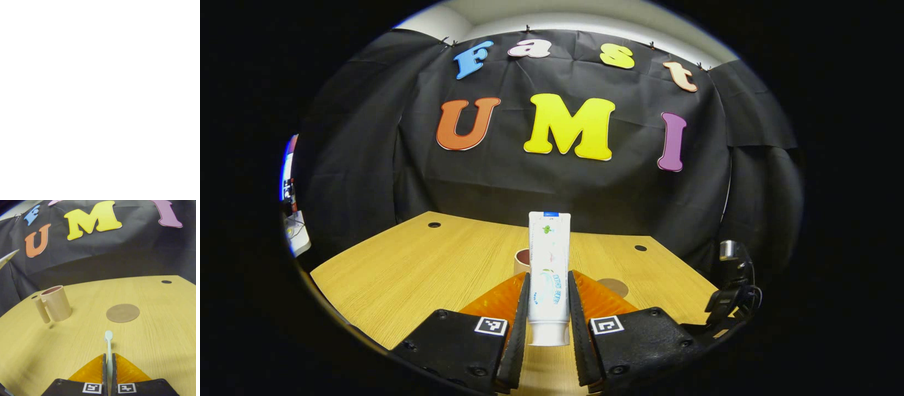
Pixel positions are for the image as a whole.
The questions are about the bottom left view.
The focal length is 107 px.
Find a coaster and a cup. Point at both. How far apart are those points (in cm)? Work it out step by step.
Coaster: pixel (122, 312), depth ≈ 30.7 cm
Cup: pixel (56, 302), depth ≈ 28.4 cm
Difference in the image plane ≈ 19.8 cm
Depth difference = 30.7 − 28.4 = 2.3 cm
Distance = √(difference in the image plane² + depth difference²) = √(19.8² + 2.3²) = 19.9 cm
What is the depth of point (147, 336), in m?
0.207
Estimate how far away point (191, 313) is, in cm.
23.7
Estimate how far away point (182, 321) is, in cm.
22.1
